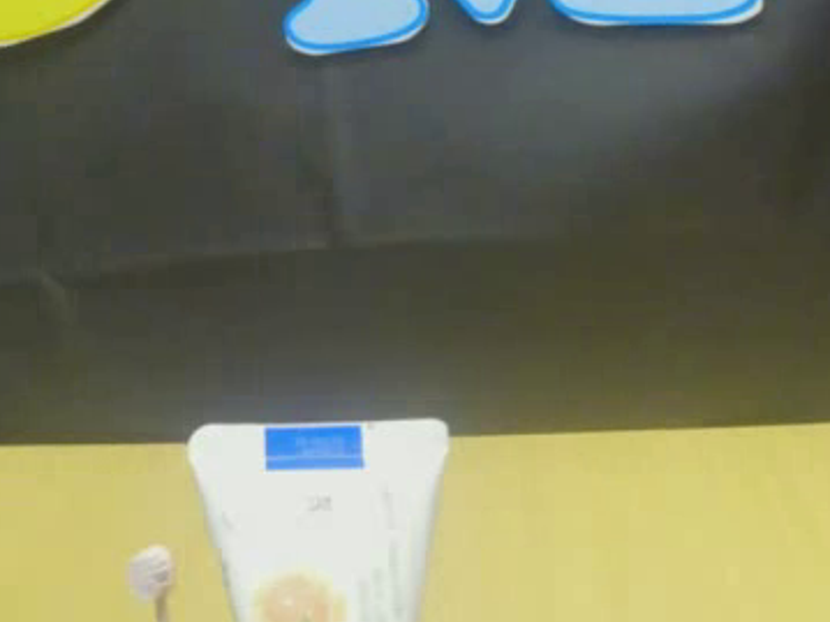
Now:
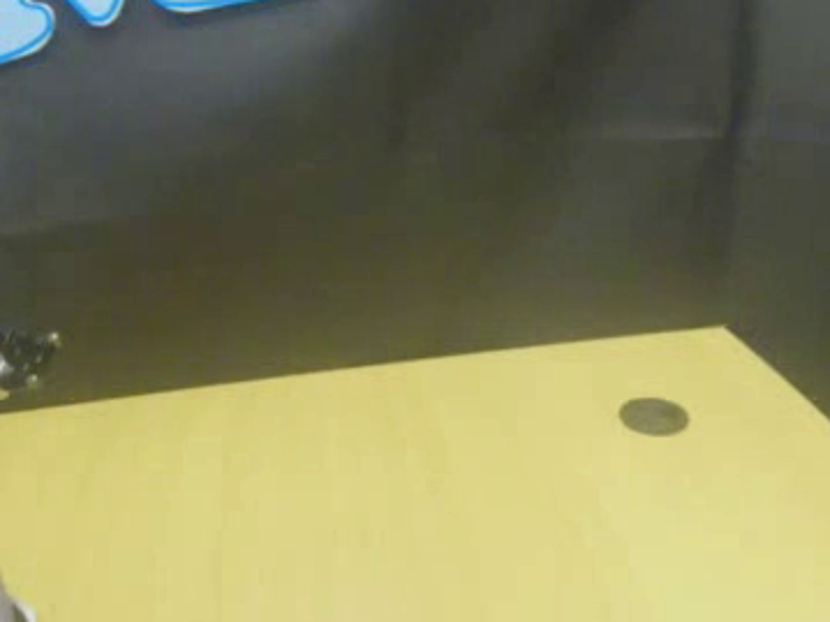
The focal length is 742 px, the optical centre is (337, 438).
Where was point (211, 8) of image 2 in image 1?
[620, 24]
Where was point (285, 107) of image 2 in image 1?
[692, 143]
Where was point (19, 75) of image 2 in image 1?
[380, 65]
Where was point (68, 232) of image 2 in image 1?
[428, 247]
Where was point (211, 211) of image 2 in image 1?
[598, 244]
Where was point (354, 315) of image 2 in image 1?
[725, 372]
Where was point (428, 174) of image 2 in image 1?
[821, 233]
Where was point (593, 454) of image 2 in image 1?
out of view
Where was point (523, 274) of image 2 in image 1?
out of view
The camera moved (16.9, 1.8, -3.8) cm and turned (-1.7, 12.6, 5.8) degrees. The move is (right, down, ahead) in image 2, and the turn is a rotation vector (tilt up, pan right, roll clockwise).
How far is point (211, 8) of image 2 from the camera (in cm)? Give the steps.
Match in image 1: (620, 24)
Lens distortion: too large to triangulate
Depth ≈ 48.8 cm
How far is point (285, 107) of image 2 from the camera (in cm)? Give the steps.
Match in image 1: (692, 143)
Lens distortion: too large to triangulate
Depth ≈ 53.6 cm
